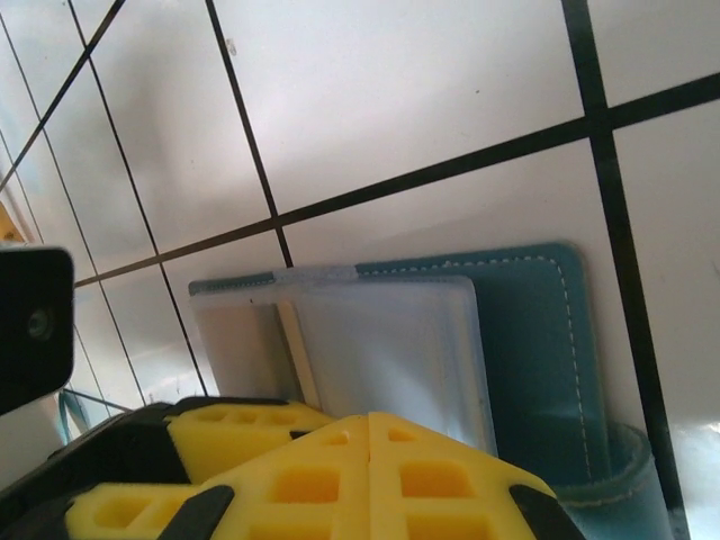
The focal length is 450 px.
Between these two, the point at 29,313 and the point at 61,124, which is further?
the point at 61,124

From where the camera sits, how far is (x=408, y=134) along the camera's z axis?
10.6cm

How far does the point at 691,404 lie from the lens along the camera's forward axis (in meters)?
0.083

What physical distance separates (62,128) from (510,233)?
267mm

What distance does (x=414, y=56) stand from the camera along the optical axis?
99 mm

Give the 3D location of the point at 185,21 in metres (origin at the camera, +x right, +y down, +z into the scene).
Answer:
(-0.059, -0.086, 0.149)

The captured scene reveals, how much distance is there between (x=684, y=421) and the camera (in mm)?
85

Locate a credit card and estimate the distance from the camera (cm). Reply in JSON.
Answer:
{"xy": [237, 343], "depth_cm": 17.5}

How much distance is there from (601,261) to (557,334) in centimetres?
1.8

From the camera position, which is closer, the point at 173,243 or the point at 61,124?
the point at 173,243

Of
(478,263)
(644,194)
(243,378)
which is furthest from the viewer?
(243,378)

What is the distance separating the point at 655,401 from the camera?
87 millimetres

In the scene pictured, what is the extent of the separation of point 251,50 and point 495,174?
0.085m

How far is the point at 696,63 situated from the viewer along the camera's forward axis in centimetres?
6.9

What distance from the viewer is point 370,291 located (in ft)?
0.384

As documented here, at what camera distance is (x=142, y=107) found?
18.5cm

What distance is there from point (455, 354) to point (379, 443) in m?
0.032

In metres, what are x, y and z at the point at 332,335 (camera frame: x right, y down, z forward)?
(-0.008, 0.018, 0.132)
